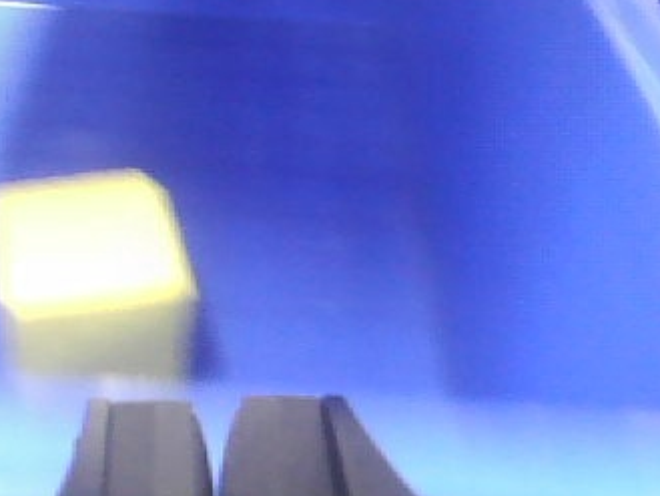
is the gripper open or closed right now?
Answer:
it looks almost fully closed, with just a thin gap between the fingers.
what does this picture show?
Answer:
a blurry close-up of a bright yellow block on a blue surface, with two dark gray gripper fingers at the bottom edge.
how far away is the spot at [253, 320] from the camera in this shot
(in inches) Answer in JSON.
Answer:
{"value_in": 15.9}
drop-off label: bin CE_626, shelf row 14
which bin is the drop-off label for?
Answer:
bin CE_626
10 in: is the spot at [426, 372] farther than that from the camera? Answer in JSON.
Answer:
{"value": true}
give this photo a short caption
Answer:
yellow block on a blue surface near gripper
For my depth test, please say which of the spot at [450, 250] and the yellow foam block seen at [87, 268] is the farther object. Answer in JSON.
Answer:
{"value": "spot at [450, 250]"}
